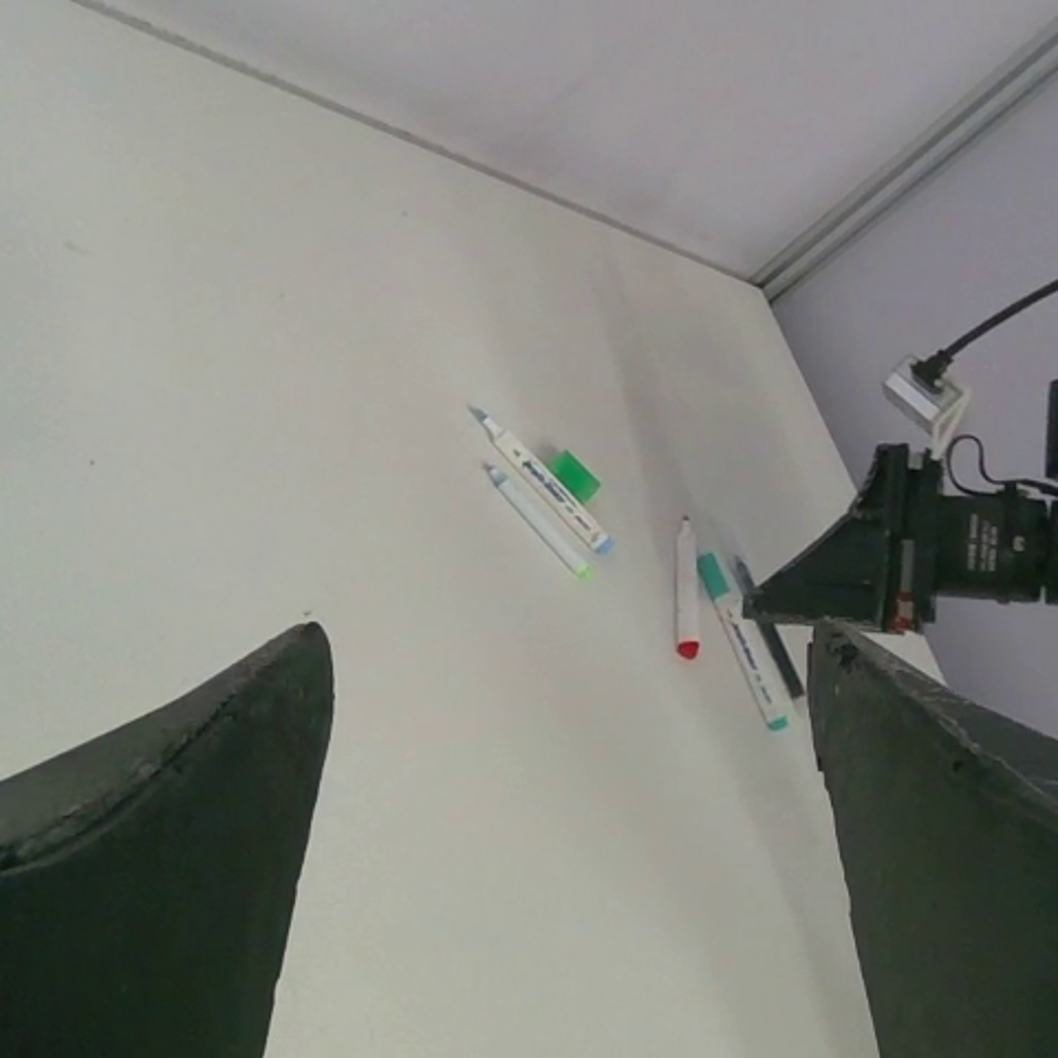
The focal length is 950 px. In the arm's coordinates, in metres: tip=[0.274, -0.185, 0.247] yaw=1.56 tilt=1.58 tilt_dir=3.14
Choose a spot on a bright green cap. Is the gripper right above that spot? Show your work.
Bright green cap: pixel (565, 468)
Going straight down, the gripper lands at: (76, 975)
Error right in the picture: about 0.177 m
Error up in the picture: about 0.311 m
Picture right, in the arm's axes = (cos(yaw), sin(yaw)) = (cos(1.56), sin(1.56)) = (0.011, 1.000)
Picture up, in the arm's axes = (-sin(yaw), cos(yaw)) = (-1.000, 0.011)
Move = error right * picture right + error up * picture up = 0.177 * (0.011, 1.000) + 0.311 * (-1.000, 0.011) = (-0.309, 0.180) m
Goal = tip + move = (0.274, -0.185) + (-0.309, 0.180) = (-0.035, -0.005) m
Length of the move = sqrt((-0.309)^2 + 0.180^2) = 0.358 m
Lined up (within 0.02 m)? 0.358 >= 0.02, so no
